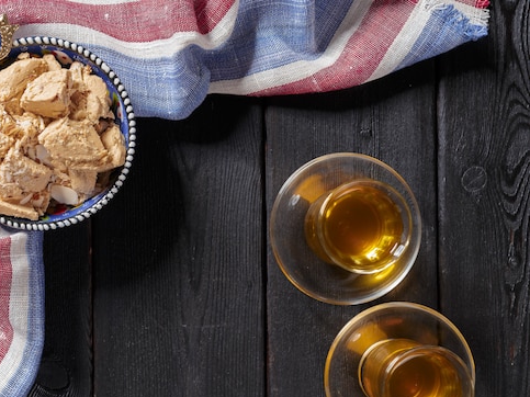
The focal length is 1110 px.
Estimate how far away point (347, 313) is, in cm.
76.5
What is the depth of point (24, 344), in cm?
73.8
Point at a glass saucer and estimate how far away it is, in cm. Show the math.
Location: (303, 253)
Edge pixels: (325, 156), (344, 304)
Span in pixels = sqrt((344 - 325)^2 + (304 - 156)^2) = 149 px
True span: about 10.1 cm
Distance = focal length * true span / span in pixels = 1110 * 10.1 / 149 = 75.2 cm
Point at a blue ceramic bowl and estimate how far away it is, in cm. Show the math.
Location: (65, 60)
Edge pixels: (14, 227), (76, 45)
Span in pixels = sqrt((76 - 14)^2 + (227 - 45)^2) = 192 px
True span: about 12.3 cm
Distance = focal length * true span / span in pixels = 1110 * 12.3 / 192 = 71.1 cm
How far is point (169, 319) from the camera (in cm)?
76.3
